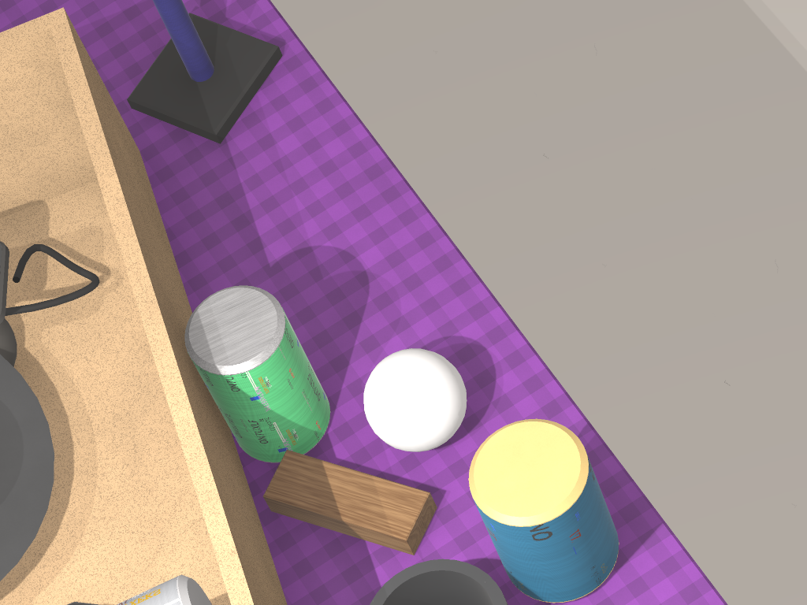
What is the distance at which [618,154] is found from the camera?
121.00 inches

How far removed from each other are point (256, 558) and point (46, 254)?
0.364 m

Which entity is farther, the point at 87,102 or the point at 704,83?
the point at 704,83

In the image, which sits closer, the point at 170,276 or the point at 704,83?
the point at 170,276

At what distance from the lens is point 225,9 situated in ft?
7.860

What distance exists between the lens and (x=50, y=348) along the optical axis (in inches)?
89.31

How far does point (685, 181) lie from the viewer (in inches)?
119.67

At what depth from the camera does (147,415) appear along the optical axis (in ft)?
7.284

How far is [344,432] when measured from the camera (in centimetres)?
218.0

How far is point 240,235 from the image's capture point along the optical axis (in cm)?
228.5

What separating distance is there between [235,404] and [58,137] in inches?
11.06

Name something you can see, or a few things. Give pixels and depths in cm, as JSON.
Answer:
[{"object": "block", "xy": [350, 502], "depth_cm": 212.5}]

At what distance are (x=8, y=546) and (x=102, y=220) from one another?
29.2cm

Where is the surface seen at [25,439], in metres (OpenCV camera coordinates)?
(-0.247, 0.089, 2.170)

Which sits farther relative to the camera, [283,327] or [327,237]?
[327,237]

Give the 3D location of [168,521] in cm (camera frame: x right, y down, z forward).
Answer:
(-15.4, 14.4, 217.2)

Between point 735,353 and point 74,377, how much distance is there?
85.3 centimetres

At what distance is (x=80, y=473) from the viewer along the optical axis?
220.8 centimetres
